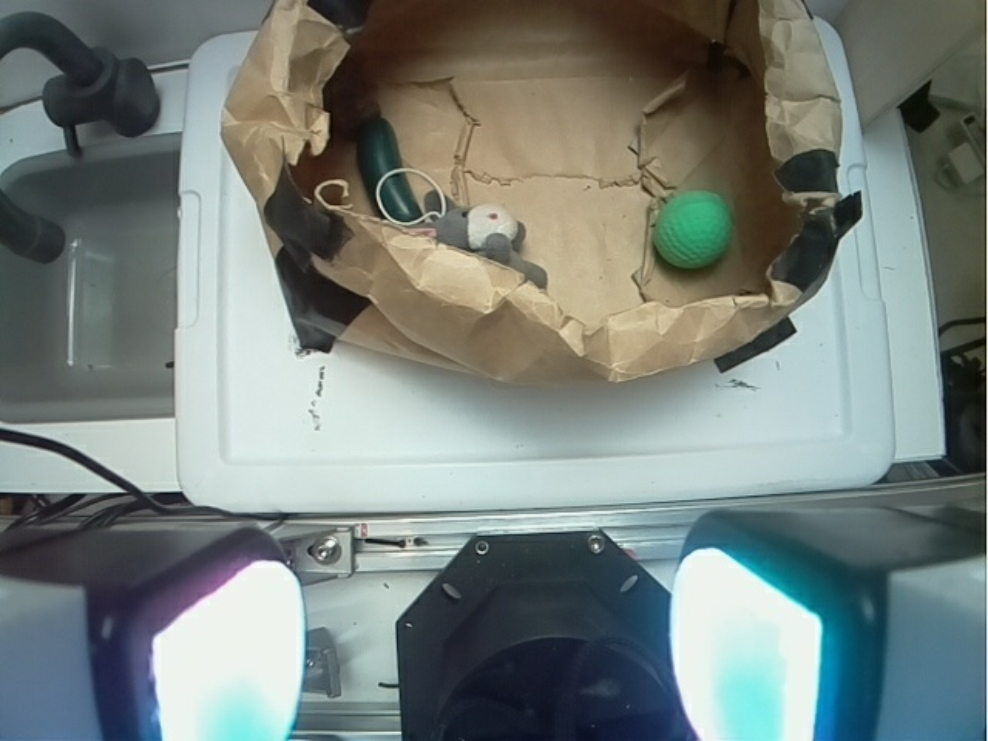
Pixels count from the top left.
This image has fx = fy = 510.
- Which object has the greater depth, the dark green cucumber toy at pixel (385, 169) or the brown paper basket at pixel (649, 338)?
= dark green cucumber toy
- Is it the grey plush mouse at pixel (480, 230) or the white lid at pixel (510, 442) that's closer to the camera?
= grey plush mouse
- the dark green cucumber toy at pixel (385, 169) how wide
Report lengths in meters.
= 0.024
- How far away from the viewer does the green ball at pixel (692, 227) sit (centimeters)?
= 27.0
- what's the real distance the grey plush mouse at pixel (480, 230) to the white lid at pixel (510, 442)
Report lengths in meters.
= 0.118
